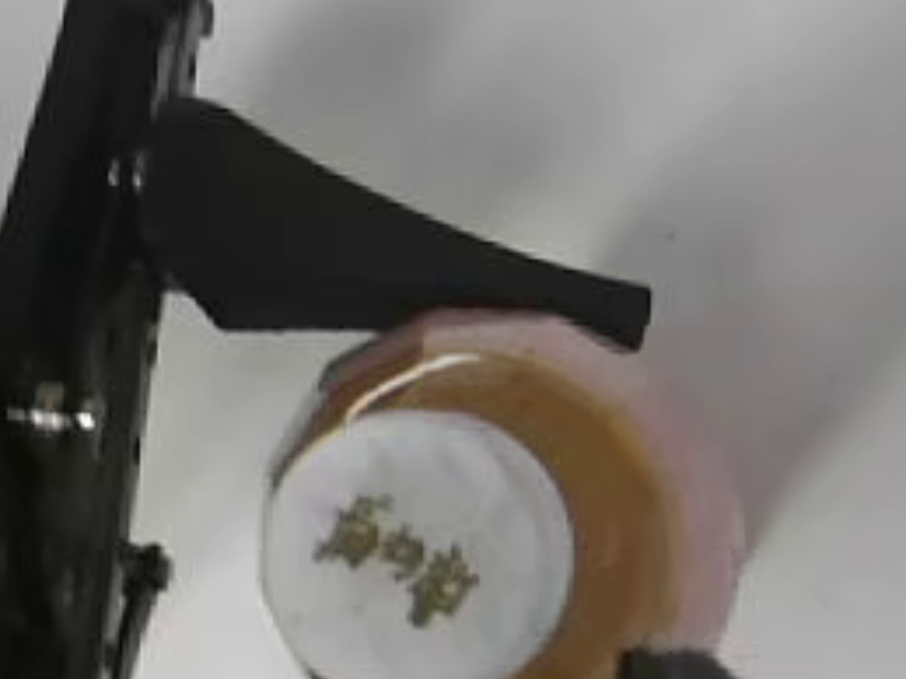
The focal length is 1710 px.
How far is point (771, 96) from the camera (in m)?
0.38
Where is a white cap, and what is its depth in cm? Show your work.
Pixel: (418, 526)
Endpoints: (264, 558), (571, 558)
Size in pixels = 571 - 264 = 307 px
Actual size ~ 3.1 cm
Distance from the camera = focal length * actual size / size in pixels = 1710 * 3.1 / 307 = 17.3 cm
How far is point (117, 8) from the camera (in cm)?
25.4
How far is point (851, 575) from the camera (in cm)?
37.0
